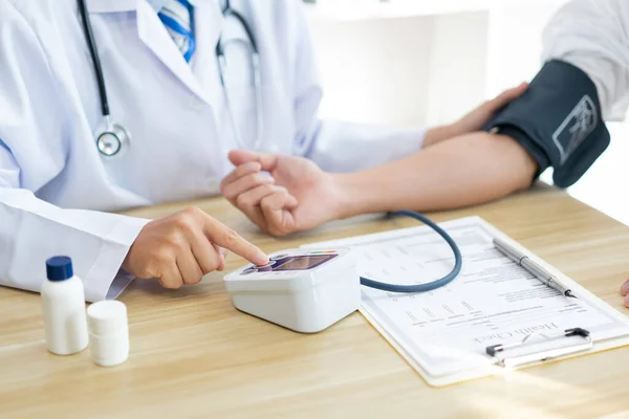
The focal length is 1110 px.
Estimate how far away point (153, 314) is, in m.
1.136
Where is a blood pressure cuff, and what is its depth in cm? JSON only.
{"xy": [557, 122], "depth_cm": 144.3}
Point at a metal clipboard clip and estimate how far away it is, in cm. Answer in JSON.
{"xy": [537, 353], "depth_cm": 103.1}
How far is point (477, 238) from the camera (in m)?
1.300
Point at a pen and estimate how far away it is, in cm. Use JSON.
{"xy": [533, 267], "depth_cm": 119.1}
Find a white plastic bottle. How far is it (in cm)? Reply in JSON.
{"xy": [64, 308], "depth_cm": 104.3}
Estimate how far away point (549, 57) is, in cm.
153.2
